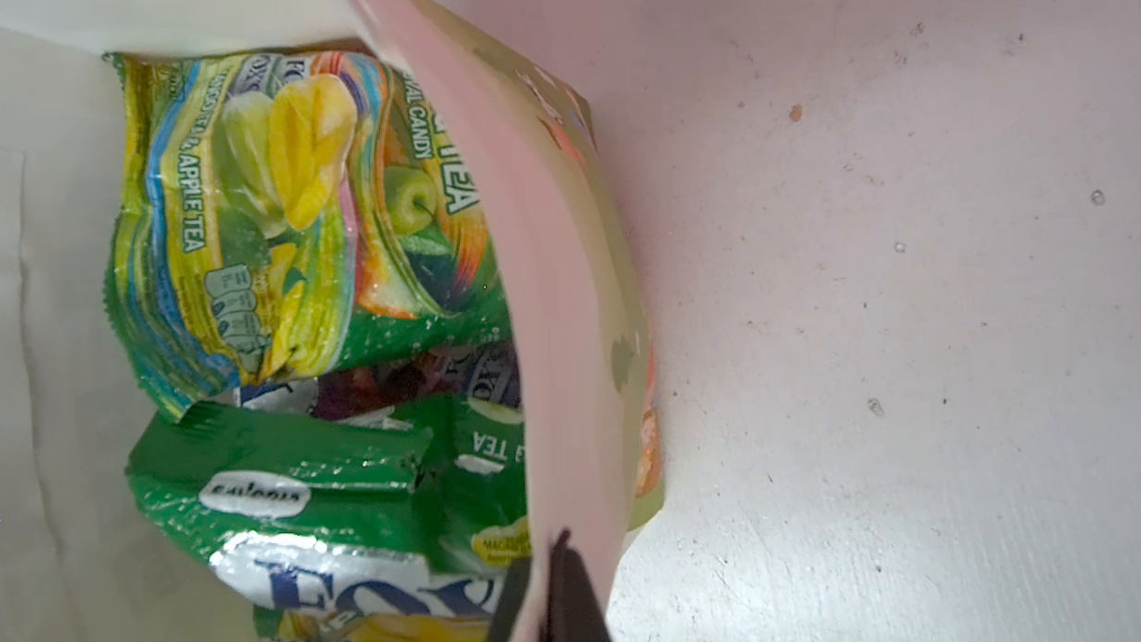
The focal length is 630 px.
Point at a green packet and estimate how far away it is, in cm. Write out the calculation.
Location: (302, 240)
Endpoints: (244, 54), (323, 373)
Apparent size = √((323 − 244)² + (373 − 54)²) = 329 px
Actual size ≈ 10.0 cm
Distance = focal length × actual size / apparent size = 630 × 10.0 / 329 = 19.1 cm
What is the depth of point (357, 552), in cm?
14.9
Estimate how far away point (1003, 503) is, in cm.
27.7
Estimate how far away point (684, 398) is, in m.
0.328
